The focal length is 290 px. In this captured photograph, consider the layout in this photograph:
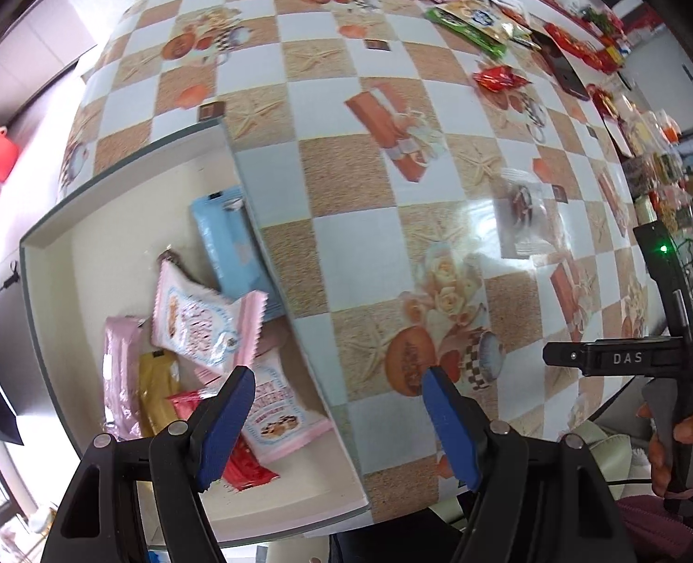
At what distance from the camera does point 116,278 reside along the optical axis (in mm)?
157

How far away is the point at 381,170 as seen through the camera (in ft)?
0.656

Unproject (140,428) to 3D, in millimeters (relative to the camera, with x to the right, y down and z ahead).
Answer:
(-135, 95, 132)

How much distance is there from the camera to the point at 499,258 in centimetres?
21.0

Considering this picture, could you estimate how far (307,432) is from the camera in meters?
0.162

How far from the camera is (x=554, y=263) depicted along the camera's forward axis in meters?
0.222

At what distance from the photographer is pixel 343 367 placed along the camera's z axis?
0.185 meters

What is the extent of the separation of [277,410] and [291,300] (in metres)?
0.071

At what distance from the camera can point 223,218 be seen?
6.49 inches

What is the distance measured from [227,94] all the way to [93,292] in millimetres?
191

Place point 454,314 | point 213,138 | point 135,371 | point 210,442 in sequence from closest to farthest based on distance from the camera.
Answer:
point 210,442, point 135,371, point 213,138, point 454,314

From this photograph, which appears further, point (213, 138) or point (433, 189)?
point (433, 189)

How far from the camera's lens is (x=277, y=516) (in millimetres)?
155

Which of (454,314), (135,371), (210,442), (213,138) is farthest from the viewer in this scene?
(454,314)

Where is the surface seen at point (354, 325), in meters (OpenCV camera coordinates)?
(0.005, 0.030, 0.188)

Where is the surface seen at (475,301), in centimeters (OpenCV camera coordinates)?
(10.0, 1.4, 20.4)

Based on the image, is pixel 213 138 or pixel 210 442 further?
pixel 213 138

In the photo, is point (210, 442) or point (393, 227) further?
point (393, 227)

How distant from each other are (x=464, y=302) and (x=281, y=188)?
0.515 ft

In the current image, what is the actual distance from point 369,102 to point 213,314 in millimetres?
201

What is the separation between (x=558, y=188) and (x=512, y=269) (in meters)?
0.128

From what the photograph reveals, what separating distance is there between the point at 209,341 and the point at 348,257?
103 mm

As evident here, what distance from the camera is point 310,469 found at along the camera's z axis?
0.559 ft
